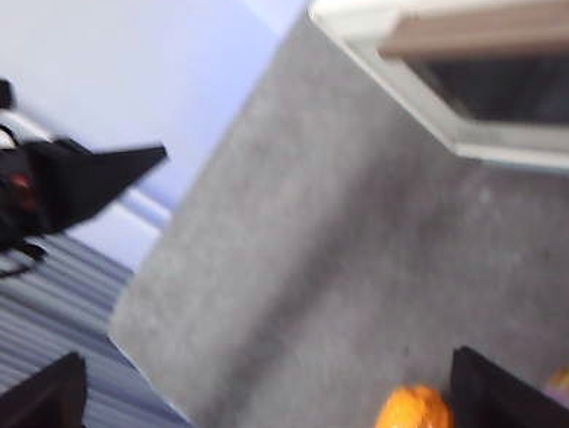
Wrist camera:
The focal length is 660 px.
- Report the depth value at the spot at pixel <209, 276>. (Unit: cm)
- 76.4 cm or so.
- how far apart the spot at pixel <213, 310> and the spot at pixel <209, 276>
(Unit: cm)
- Looks like 5.5 cm.
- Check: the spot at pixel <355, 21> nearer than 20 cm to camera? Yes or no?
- no
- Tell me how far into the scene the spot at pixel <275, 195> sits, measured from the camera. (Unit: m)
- Around 0.750 m.
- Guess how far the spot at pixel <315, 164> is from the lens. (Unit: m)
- 0.719 m, roughly.
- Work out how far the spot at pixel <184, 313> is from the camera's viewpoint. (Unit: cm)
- It's 76.4 cm away.
